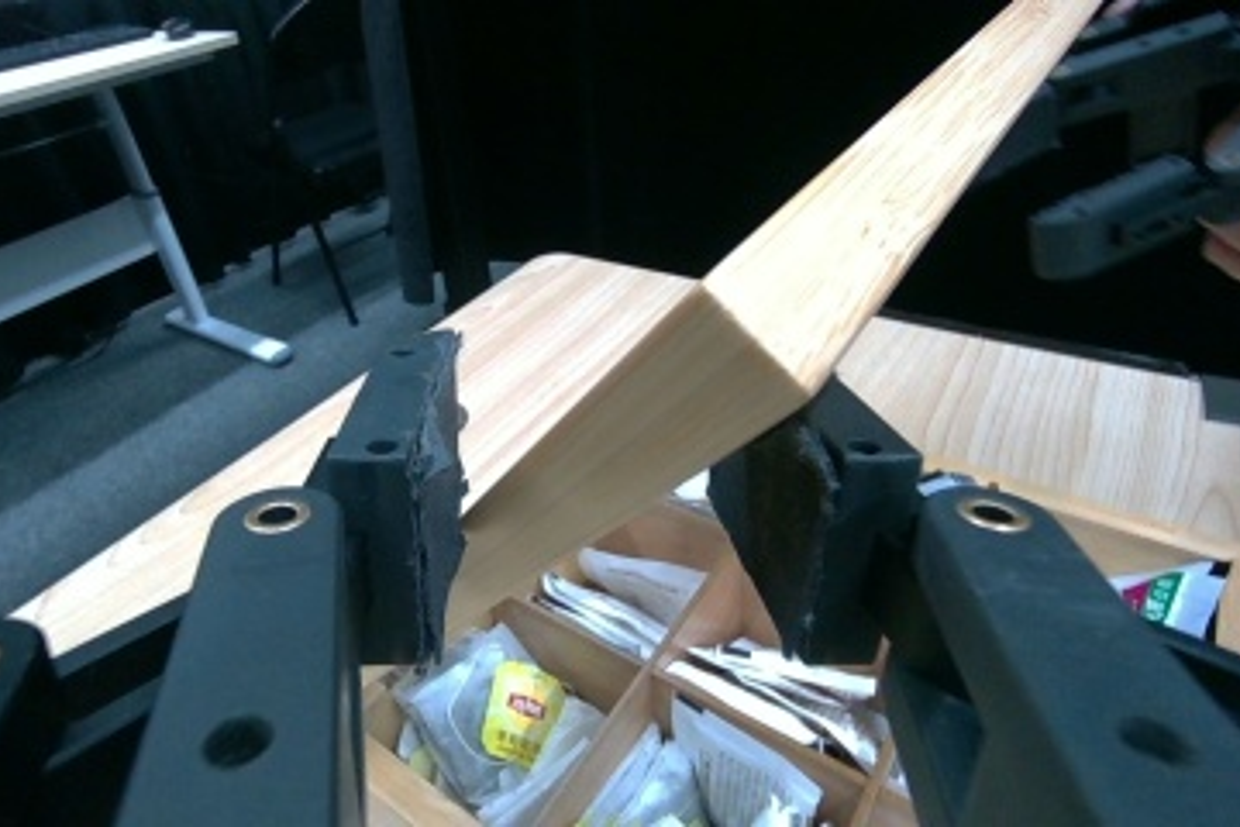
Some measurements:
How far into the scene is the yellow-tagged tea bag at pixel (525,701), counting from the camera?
255 mm
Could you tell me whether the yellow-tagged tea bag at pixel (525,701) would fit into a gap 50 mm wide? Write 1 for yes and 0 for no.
1
